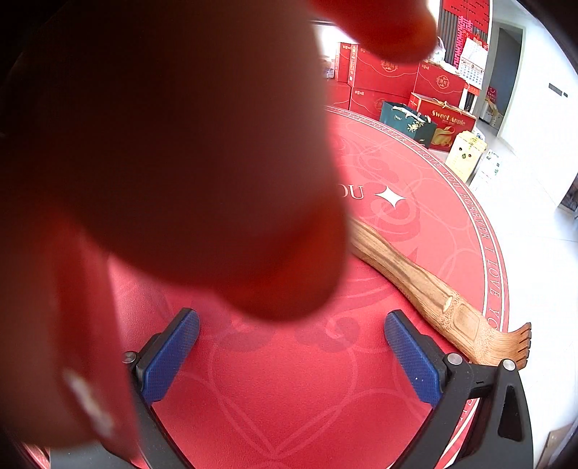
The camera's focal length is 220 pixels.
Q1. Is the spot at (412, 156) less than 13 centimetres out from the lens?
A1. No.

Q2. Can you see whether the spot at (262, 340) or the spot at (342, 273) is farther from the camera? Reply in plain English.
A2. As for the spot at (262, 340) and the spot at (342, 273), the farther away is the spot at (342, 273).

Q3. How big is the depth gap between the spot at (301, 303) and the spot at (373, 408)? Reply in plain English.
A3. The difference in camera distance, the spot at (301, 303) minus the spot at (373, 408), is 3.7 centimetres.

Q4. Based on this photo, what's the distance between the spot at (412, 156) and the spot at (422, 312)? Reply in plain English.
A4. The distance from the spot at (412, 156) to the spot at (422, 312) is 20.7 centimetres.

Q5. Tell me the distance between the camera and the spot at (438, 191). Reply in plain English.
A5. The range from the camera to the spot at (438, 191) is 18.9 centimetres.

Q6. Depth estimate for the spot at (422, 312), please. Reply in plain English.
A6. The z-distance from the camera to the spot at (422, 312) is 10.8 centimetres.

